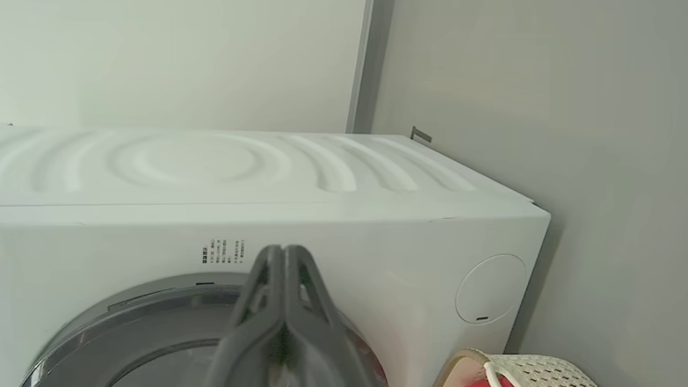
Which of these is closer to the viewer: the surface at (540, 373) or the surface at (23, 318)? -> surface at (23, 318)
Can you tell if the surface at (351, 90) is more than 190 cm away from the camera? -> Nope.
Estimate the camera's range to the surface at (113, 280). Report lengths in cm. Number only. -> 37.3
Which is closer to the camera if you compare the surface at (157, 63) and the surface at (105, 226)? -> surface at (105, 226)
